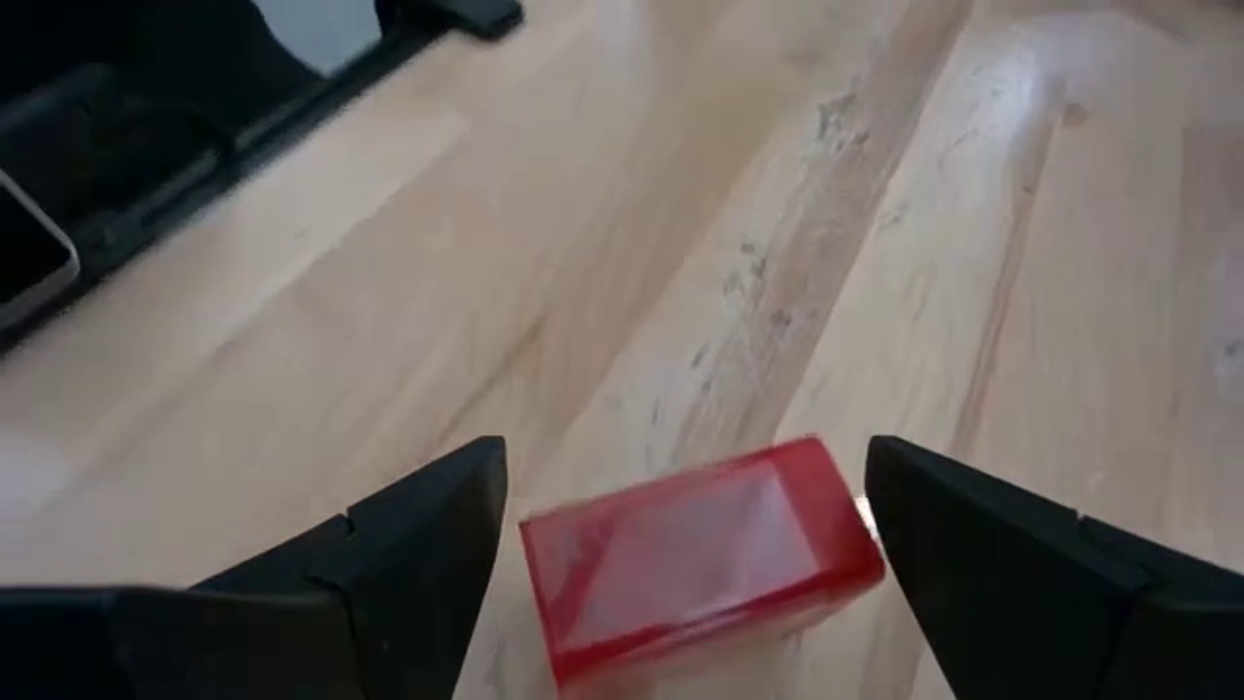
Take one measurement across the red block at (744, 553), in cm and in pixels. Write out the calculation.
Physical size ≈ 5.3 cm
Edge pixels: (538, 613), (861, 519)
Apparent size = √((861 - 538)² + (613 - 519)²) = 336 px
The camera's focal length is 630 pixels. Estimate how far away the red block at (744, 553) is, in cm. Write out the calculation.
Depth = focal length · physical size / apparent size = 630 · 5.3 / 336 = 9.9 cm
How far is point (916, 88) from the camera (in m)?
0.25
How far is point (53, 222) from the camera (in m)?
0.16
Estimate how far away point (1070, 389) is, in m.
0.17
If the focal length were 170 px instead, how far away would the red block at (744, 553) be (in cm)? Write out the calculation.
Depth = focal length · physical size / apparent size = 170 · 5.3 / 336 = 2.7 cm
